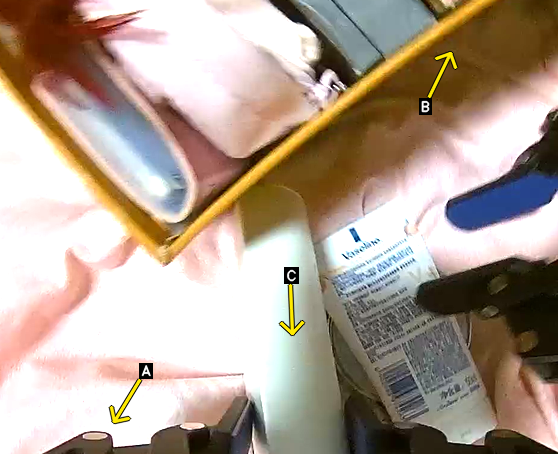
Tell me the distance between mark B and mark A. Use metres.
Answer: 0.204
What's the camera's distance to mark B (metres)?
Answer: 0.190
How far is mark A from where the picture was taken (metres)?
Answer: 0.122
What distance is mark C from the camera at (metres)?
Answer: 0.133
